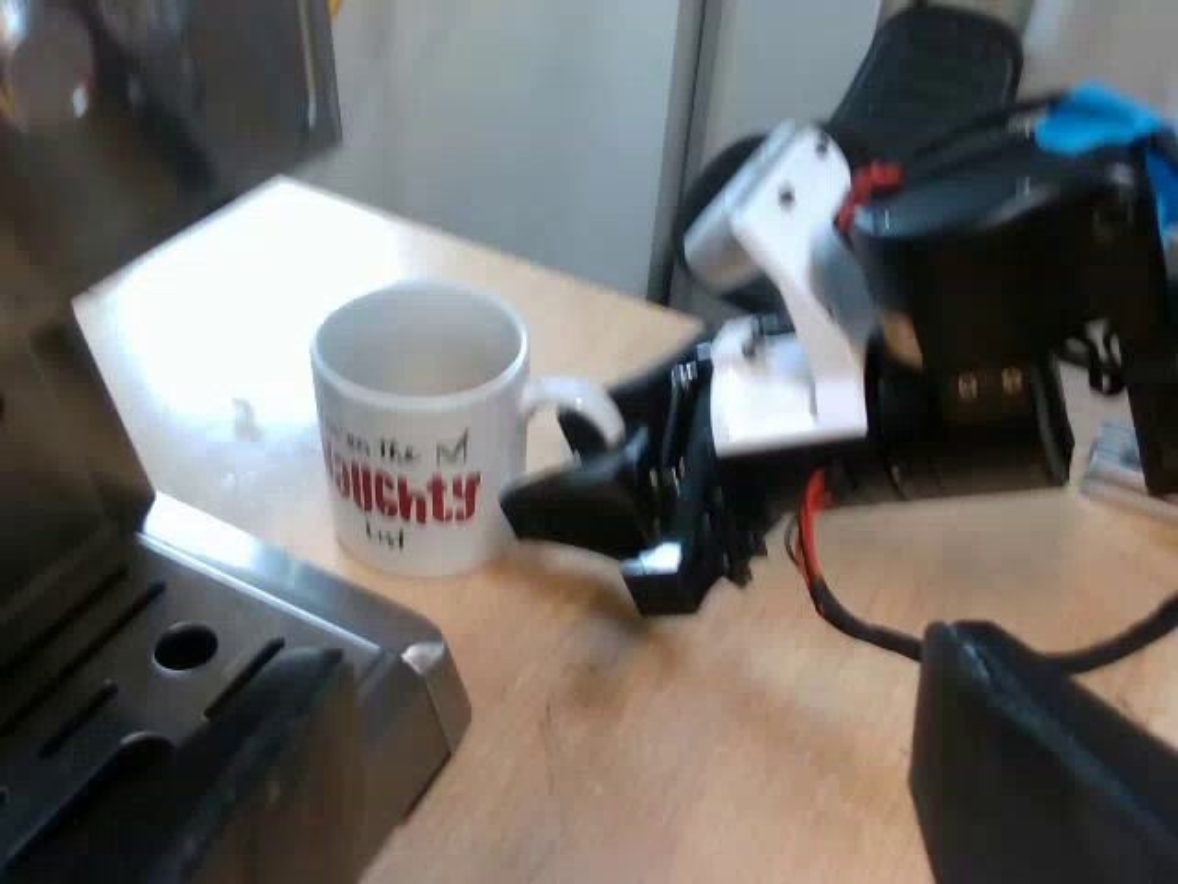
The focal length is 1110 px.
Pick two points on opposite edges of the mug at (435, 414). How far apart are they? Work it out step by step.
True span: about 10.4 cm
Endpoints: (333, 509), (525, 331)
Apparent span = sqrt((525 - 333)^2 + (509 - 331)^2) = 262 px
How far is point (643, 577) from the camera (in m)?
0.335
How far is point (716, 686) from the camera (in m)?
0.422
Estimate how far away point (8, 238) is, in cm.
17.6
